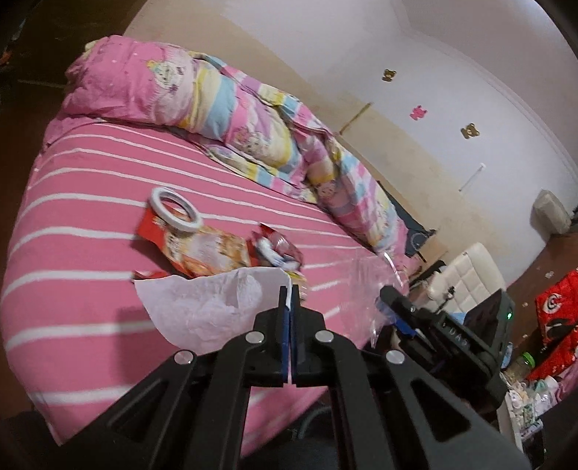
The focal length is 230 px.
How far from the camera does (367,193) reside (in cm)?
97.2

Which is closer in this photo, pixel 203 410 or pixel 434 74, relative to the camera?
pixel 203 410

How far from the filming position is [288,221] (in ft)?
2.215

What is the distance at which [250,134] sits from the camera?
0.642 metres

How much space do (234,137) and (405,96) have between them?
6.587ft

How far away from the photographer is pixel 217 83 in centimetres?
53.3

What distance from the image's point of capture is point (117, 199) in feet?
0.905

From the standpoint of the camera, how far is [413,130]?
1686mm

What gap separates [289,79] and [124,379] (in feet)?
7.068

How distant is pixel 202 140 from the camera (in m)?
0.590

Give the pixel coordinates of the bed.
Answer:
(88, 202)

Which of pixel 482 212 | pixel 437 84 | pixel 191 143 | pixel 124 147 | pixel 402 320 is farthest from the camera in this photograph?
pixel 437 84

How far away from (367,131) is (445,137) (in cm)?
76.6

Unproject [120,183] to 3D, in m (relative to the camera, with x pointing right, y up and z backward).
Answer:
(-0.283, 0.087, -0.298)

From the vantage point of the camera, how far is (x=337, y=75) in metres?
1.840

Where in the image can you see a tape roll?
[174, 209]

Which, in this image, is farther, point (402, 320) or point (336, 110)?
point (336, 110)

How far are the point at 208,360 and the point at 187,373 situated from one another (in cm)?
1.3

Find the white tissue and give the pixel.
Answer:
[213, 305]

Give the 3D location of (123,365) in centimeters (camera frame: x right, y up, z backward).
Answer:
(-16.5, -13.0, -15.2)
